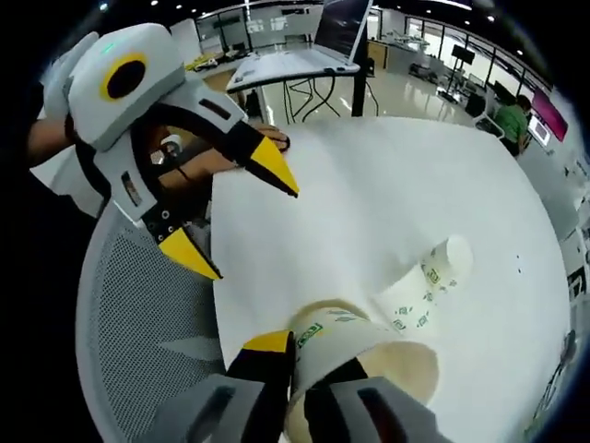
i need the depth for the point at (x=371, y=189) 12.1 inches
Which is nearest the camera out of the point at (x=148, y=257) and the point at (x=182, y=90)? The point at (x=182, y=90)
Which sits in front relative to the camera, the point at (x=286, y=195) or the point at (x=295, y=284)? The point at (x=295, y=284)
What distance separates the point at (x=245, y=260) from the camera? 10.4 inches
